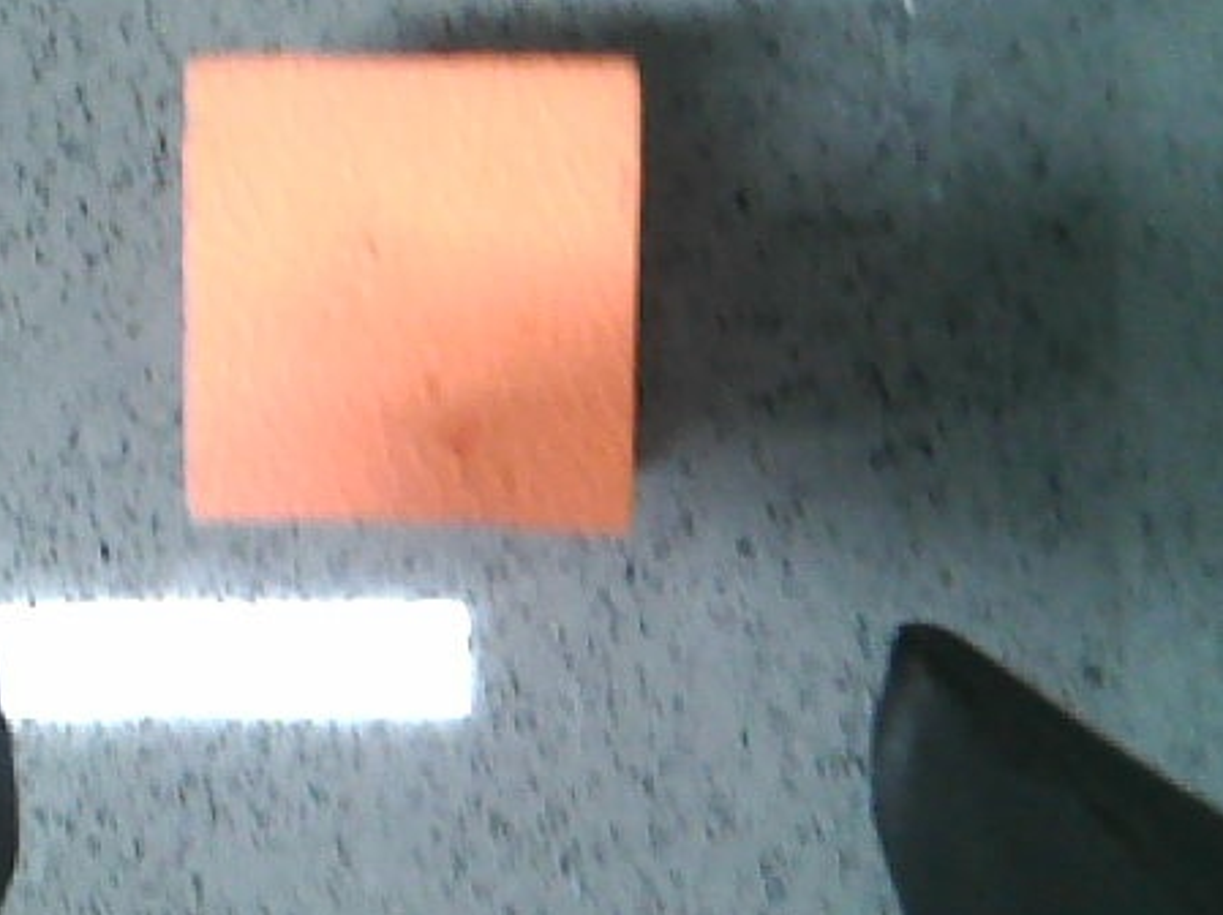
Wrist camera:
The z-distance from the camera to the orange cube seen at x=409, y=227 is 17.6 cm.
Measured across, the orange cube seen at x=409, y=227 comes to 6.0 cm.
